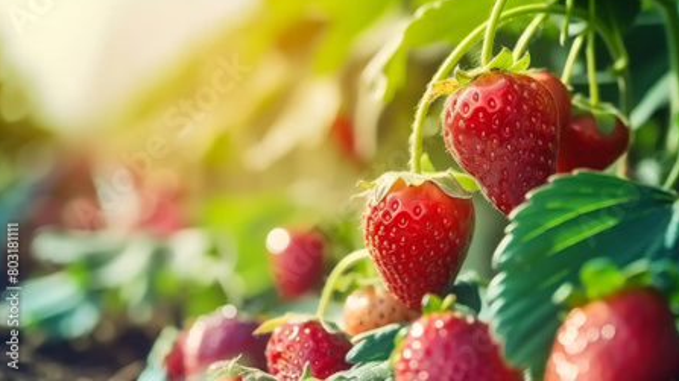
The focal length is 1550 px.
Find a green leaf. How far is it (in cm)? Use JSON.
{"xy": [565, 249], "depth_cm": 39.2}
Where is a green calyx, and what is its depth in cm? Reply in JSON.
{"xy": [420, 179], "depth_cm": 44.2}
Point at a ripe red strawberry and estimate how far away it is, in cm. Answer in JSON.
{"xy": [503, 135], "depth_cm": 42.3}
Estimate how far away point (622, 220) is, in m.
0.403
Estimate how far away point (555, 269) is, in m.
0.390
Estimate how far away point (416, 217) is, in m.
0.437
